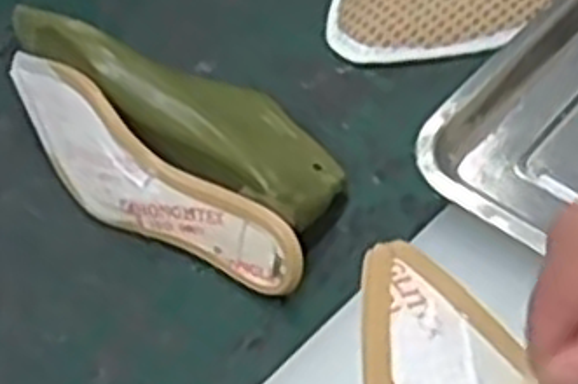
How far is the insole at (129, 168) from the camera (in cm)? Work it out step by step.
Opposite edges: (9, 72), (300, 282)
Real span ≈ 21.9 cm
Span in the image = √((300 - 9)² + (282 - 72)²) = 359 px
Focal length ≈ 1070 px
Depth = focal length · real span / span in the image = 1070 · 21.9 / 359 = 65.3 cm
